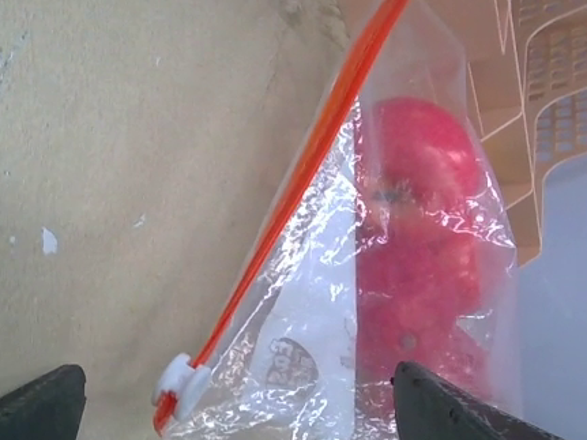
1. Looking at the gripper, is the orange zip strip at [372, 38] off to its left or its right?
right
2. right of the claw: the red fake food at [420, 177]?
yes
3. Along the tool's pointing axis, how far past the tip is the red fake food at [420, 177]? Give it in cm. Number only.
13.0
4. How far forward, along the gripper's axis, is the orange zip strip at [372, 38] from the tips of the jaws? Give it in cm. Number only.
14.5
